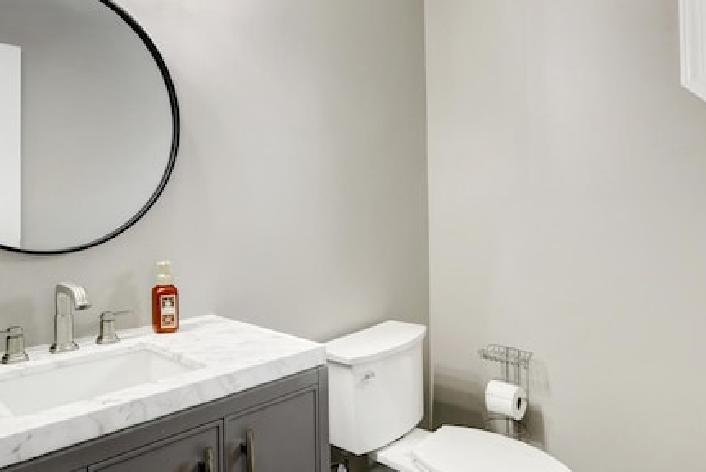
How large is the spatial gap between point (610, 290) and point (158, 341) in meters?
1.65

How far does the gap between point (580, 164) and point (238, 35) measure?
1.39 m

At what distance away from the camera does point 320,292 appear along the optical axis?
2041mm

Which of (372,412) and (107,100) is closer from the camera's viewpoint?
(107,100)

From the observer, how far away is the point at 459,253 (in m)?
2.52

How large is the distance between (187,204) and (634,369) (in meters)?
1.70

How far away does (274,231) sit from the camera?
1.85 meters

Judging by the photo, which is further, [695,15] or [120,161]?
[695,15]

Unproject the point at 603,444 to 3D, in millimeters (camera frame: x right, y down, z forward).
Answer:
(925, 773, 2183)

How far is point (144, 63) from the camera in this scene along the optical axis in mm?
1435

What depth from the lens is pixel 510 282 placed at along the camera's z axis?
2372mm

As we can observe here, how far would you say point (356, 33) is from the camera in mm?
2151

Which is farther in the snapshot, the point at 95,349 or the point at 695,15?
the point at 695,15

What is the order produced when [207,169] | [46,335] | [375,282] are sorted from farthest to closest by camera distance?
[375,282] → [207,169] → [46,335]

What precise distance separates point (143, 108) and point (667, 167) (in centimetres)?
177

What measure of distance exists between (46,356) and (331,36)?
149cm

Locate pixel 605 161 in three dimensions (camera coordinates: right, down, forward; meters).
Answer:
(0.94, -0.29, 2.10)

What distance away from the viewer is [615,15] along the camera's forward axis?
2.03 m

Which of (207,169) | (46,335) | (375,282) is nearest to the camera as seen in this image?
(46,335)

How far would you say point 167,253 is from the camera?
1.53 metres

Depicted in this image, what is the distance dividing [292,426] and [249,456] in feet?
0.47

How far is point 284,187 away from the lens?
1.88 meters

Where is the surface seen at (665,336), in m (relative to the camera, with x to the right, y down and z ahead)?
(1.08, 0.34, 2.03)
